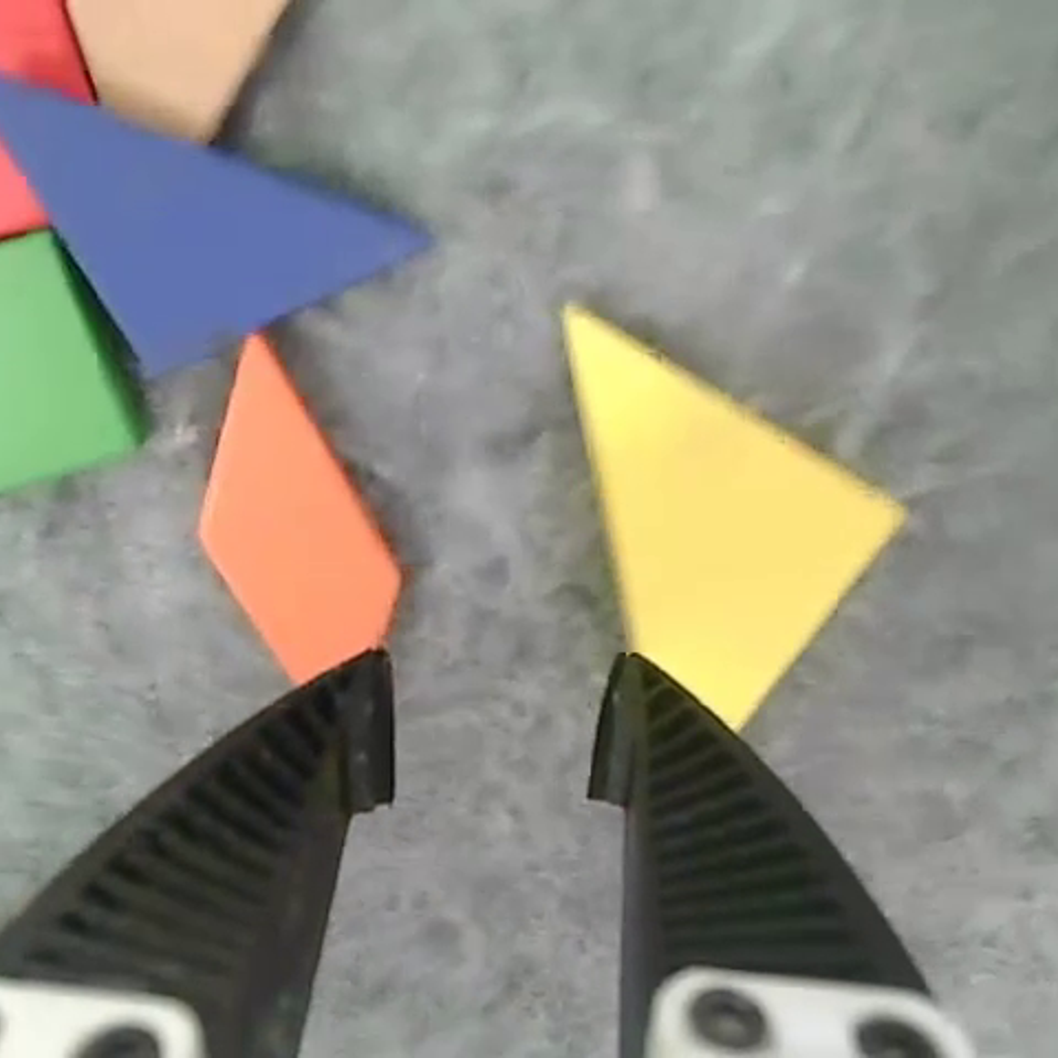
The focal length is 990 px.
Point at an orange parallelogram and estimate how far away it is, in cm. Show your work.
Location: (296, 543)
Edges: (209, 556), (346, 472)
Apparent size = sqrt((346 - 209)^2 + (556 - 472)^2) = 161 px
True size: about 2.7 cm
Distance from the camera = focal length * true size / apparent size = 990 * 2.7 / 161 = 16.6 cm
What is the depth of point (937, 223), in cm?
16.5
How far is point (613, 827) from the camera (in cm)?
20.0
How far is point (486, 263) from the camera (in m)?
0.16
